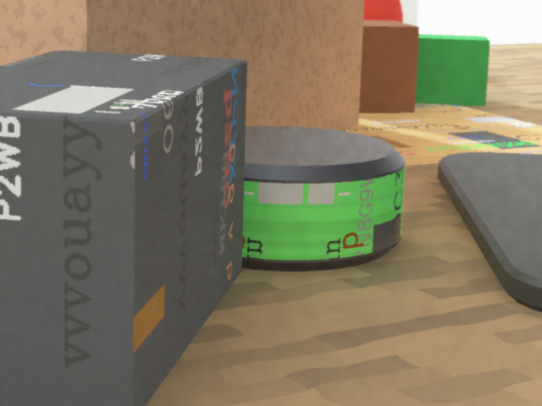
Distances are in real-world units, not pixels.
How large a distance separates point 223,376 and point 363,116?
434 mm

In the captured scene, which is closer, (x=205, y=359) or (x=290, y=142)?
(x=205, y=359)

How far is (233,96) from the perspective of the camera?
35.8cm

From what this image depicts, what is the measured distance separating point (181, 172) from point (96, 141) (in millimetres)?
45

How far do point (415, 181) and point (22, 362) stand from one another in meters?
0.299

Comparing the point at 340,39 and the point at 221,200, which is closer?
the point at 221,200

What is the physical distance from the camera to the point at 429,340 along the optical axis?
334 millimetres

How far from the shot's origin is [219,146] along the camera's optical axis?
13.53 inches

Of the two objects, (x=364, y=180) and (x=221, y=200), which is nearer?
(x=221, y=200)

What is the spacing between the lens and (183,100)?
29.7 centimetres

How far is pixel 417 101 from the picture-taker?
2.557 feet

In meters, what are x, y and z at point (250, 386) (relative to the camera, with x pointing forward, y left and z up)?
(0.296, 0.005, -0.045)

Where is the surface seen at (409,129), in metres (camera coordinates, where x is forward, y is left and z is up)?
(0.678, -0.077, 0.041)

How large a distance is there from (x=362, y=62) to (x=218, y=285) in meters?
0.389

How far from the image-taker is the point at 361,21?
0.677 metres

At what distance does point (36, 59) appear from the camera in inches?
14.09

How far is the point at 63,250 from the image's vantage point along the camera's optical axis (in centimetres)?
26.5
